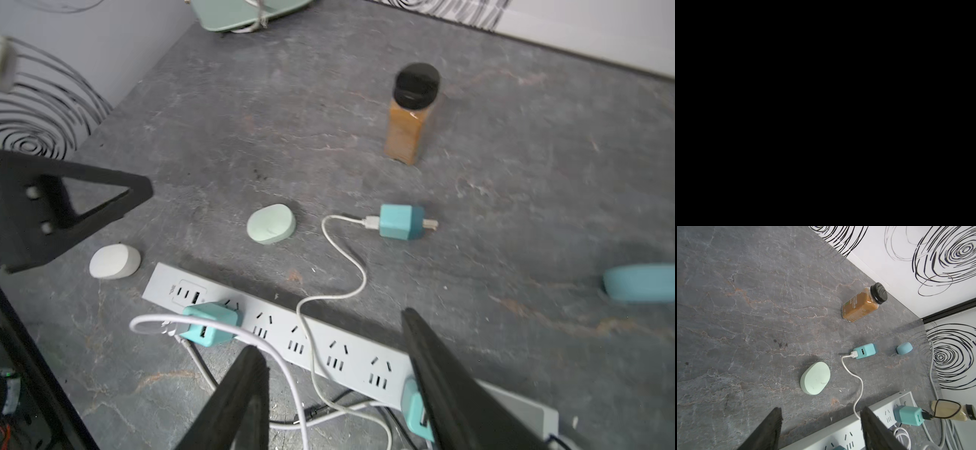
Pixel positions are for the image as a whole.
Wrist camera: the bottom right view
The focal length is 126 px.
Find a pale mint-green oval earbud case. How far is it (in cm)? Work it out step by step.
Location: (814, 378)
Endpoints: (804, 392), (827, 364)
Size in the image = √((827 - 804)² + (392 - 364)²) = 36 px
Real size ≈ 6.0 cm
Distance = focal length · real size / size in the image = 126 · 6.0 / 36 = 21.0 cm
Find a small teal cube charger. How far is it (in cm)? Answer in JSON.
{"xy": [864, 351], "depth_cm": 29.5}
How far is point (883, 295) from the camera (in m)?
0.27
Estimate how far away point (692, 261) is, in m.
0.18
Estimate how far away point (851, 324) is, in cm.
35.0
